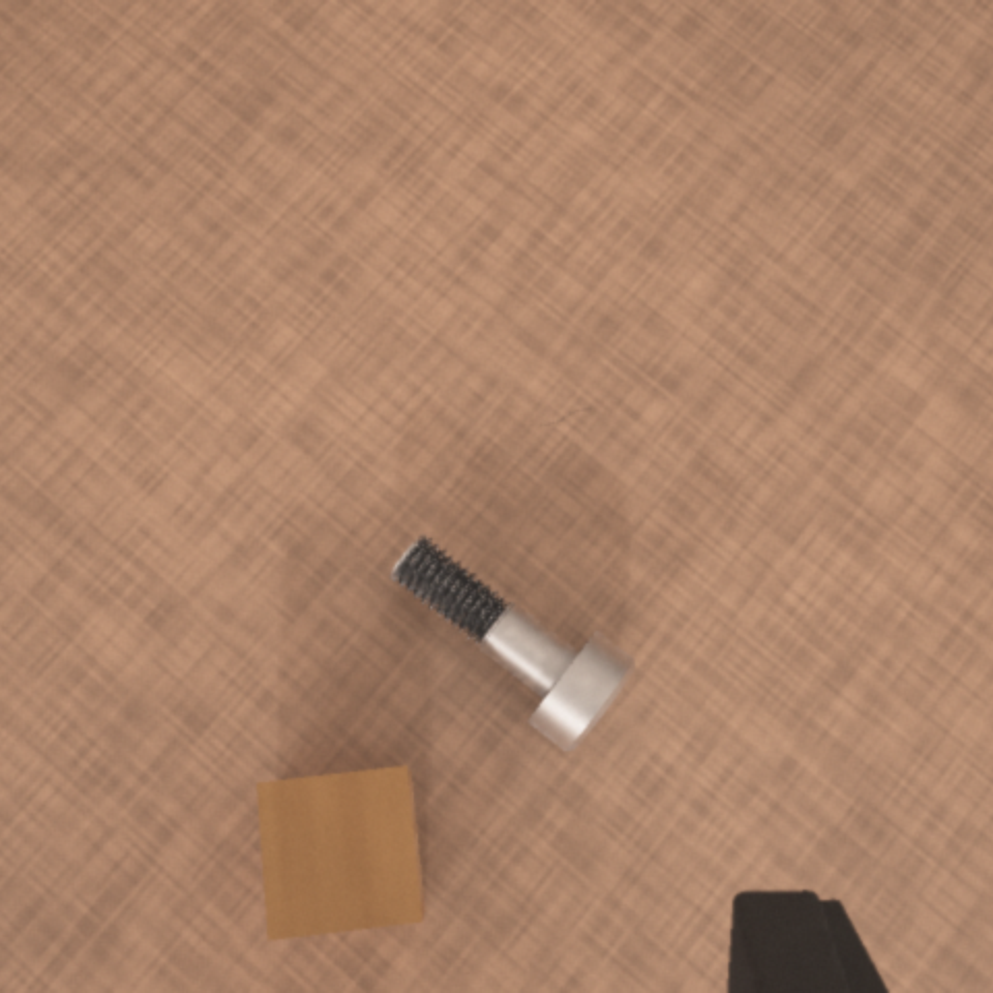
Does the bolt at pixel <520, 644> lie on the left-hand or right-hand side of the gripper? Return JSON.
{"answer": "right"}

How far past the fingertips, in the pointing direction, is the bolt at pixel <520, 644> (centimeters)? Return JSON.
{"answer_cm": 9.0}

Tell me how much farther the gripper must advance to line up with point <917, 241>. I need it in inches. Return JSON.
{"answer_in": 6.0}

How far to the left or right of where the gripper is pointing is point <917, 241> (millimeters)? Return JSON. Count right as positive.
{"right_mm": 95}

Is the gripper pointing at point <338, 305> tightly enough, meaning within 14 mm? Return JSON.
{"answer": false}

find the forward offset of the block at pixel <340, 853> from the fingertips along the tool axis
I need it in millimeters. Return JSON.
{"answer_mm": 63}

